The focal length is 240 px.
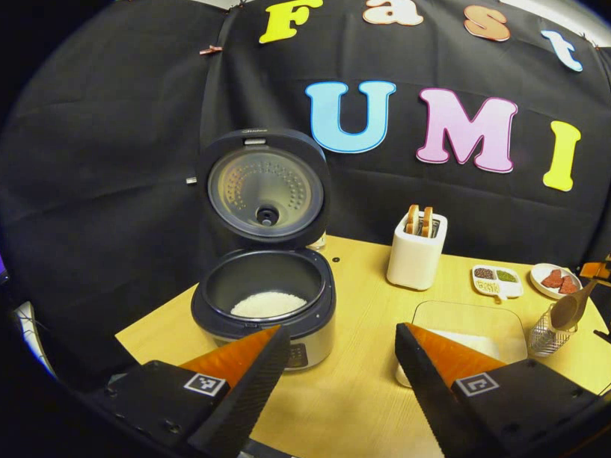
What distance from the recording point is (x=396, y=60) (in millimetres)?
596

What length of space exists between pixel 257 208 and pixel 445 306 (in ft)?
1.62

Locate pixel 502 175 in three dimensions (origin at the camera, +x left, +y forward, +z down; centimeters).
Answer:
(-65.6, 58.3, -20.1)

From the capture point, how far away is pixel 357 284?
0.61m

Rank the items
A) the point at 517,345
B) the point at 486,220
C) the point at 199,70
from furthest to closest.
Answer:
1. the point at 199,70
2. the point at 486,220
3. the point at 517,345

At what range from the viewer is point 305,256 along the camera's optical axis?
0.46m

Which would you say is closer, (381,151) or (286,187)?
(286,187)

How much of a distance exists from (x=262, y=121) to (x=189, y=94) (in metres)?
0.40

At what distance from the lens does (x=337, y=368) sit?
35.8 centimetres

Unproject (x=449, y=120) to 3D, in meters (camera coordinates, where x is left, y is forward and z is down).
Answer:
(-0.459, 0.606, -0.409)

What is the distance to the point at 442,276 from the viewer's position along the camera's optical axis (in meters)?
0.60

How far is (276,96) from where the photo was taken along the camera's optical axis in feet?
2.76

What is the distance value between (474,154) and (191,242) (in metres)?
1.23

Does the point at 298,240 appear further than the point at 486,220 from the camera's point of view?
No

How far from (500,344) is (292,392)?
410 millimetres

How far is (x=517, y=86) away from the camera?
41.1 centimetres

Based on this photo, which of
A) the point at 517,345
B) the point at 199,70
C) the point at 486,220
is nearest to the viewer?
the point at 517,345

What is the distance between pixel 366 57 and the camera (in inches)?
24.94

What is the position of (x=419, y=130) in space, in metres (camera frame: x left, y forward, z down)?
(-0.370, 0.666, -0.376)

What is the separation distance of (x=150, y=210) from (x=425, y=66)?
1200 millimetres

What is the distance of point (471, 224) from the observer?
691 millimetres

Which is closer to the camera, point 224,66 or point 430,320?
point 430,320

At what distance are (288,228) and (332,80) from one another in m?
0.68
